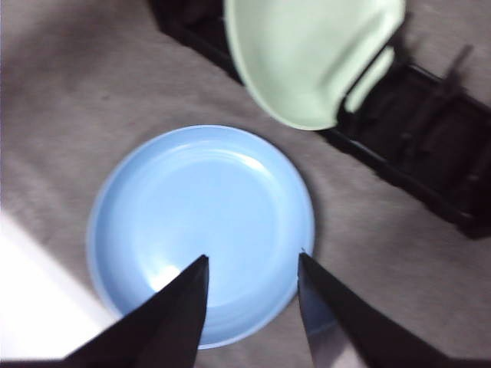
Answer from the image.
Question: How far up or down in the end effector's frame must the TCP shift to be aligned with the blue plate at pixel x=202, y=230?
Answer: down: 9.0 centimetres

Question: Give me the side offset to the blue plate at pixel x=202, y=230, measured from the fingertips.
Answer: left: 4.8 centimetres

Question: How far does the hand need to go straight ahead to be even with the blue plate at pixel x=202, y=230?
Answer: 18.8 centimetres

